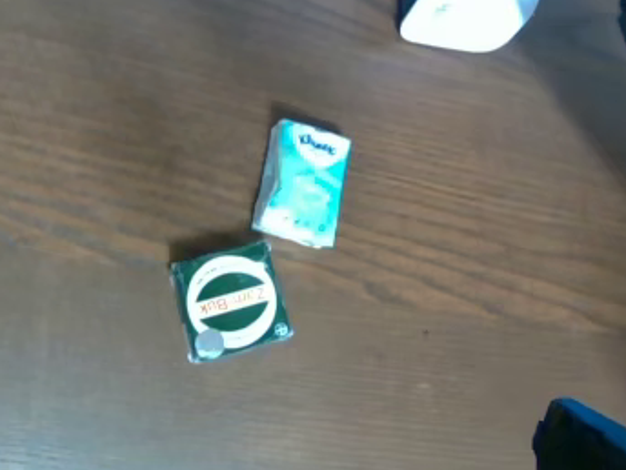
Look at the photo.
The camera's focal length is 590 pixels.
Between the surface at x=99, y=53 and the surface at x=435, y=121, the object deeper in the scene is the surface at x=435, y=121.
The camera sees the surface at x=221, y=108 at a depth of 40.5 centimetres.
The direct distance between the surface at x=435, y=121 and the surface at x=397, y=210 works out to 7.9 centimetres.
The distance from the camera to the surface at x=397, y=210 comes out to 43.7 centimetres.
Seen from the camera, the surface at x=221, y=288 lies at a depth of 35.9 centimetres.
